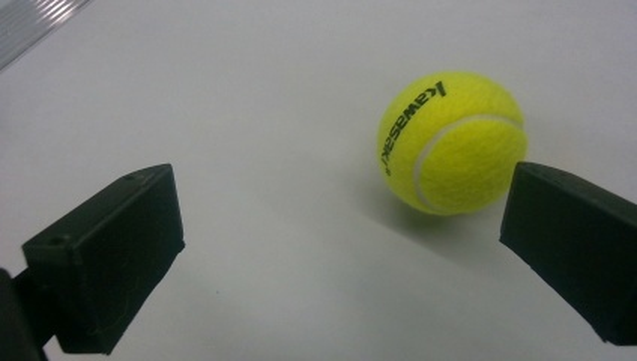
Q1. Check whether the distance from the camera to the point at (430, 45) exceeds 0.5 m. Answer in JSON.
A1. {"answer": false}

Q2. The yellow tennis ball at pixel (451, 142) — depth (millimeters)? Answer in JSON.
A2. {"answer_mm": 125}

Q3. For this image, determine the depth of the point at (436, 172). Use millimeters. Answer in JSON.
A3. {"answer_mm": 131}

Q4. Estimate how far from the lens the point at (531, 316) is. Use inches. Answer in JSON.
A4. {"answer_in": 6}

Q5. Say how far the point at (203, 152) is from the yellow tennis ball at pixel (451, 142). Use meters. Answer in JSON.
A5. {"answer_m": 0.16}

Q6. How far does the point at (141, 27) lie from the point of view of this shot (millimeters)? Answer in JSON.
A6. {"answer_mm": 302}

